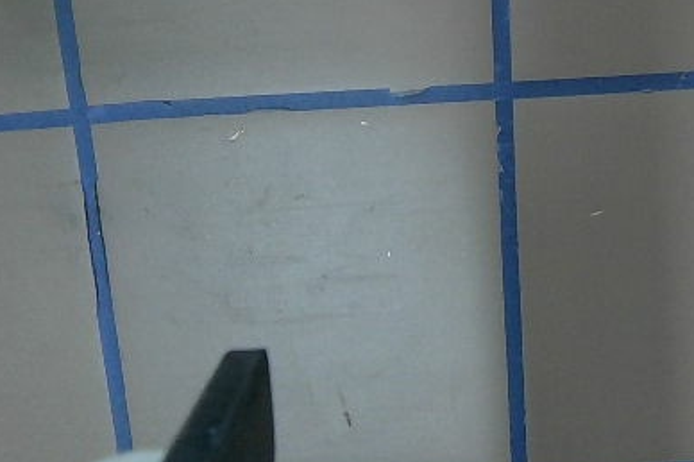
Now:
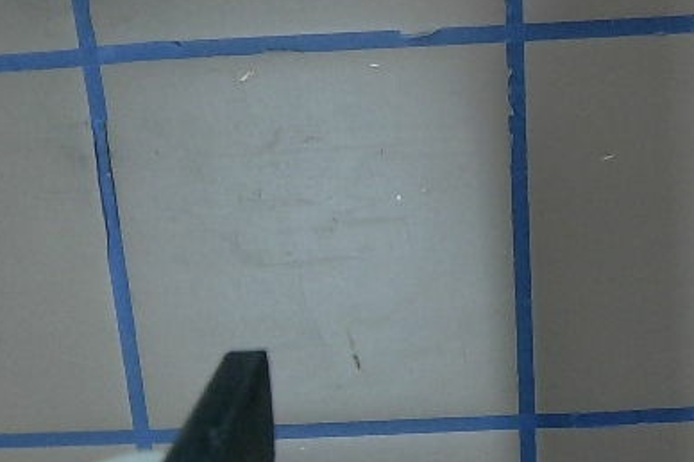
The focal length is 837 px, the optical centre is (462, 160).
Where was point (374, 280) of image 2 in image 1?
[365, 337]
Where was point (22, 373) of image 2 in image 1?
[9, 432]
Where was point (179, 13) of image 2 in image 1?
[169, 73]
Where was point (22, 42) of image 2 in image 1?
[12, 102]
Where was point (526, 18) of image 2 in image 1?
[515, 76]
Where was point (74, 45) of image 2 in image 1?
[64, 105]
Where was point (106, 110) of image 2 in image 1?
[96, 169]
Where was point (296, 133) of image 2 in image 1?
[285, 191]
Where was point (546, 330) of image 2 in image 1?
[537, 386]
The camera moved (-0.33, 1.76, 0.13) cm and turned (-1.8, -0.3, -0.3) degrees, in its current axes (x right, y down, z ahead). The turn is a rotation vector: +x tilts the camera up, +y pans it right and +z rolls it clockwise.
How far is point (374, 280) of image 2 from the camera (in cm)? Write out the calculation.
Same point in image 1: (365, 337)
Lens distortion: small
With the camera's turn undone = (365, 337) rotated by (1.8, 0.3, 0.3) degrees = (369, 309)
Disparity in y = 309 - 280 = 29 px
Pixels from centre = 309 - 160 = 149 px
Depth = (focal length * move down - pixels from centre * move ahead) / disparity = (837 * 1.76 - 149 * 0.13) / 29 = (1473.12 - 19.37) / 29 = 1453.75 / 29 = 50.1 cm
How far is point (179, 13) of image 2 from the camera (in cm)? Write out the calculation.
Same point in image 1: (169, 73)
Lens distortion: small
With the camera's turn undone = (169, 73) rotated by (1.8, 0.3, 0.3) degrees = (173, 45)
Disparity in y = 45 - 13 = 32 px
Pixels from centre = 45 - 160 = -115 px
Depth = (focal length * move down - pixels from centre * move ahead) / disparity = (837 * 1.76 - (-115) * 0.13) / 32 = (1473.12 - (-14.95)) / 32 = 1488.07 / 32 = 46.5 cm
